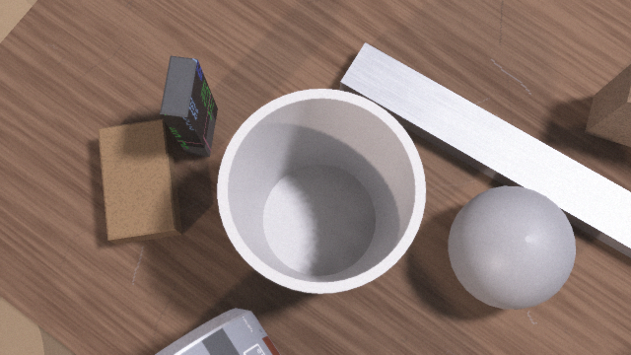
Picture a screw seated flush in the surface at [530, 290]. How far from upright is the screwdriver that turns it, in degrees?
49
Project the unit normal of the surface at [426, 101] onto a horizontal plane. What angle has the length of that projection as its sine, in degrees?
0
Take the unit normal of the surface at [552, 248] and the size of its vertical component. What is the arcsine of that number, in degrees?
67
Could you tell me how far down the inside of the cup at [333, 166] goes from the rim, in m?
0.071
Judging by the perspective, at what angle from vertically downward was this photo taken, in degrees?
12
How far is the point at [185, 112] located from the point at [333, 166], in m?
0.083
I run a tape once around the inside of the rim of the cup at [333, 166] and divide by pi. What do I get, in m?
0.067
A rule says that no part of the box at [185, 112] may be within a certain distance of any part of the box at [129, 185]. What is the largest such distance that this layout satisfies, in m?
0.006
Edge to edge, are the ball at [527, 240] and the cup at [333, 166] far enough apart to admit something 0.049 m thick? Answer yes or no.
No.
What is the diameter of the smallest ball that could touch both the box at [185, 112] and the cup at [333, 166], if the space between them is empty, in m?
0.022
